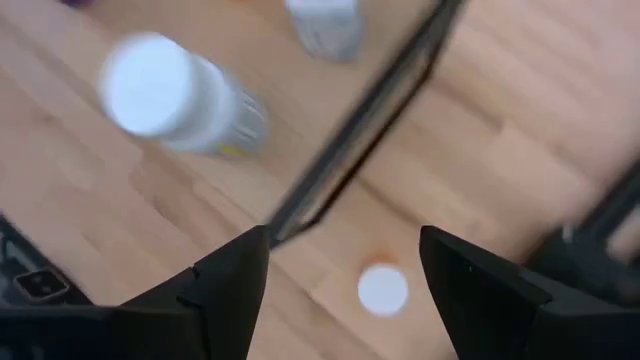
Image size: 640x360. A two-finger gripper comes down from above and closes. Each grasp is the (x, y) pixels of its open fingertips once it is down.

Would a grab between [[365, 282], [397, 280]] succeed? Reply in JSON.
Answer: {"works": false, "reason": "too_narrow"}

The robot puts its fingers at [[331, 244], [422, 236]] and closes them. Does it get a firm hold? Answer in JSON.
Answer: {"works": false, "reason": "misses"}

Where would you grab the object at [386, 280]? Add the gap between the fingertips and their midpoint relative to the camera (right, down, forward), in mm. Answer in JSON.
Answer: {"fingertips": [[349, 284], [414, 277]], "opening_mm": 63, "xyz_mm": [64, 97, 320]}

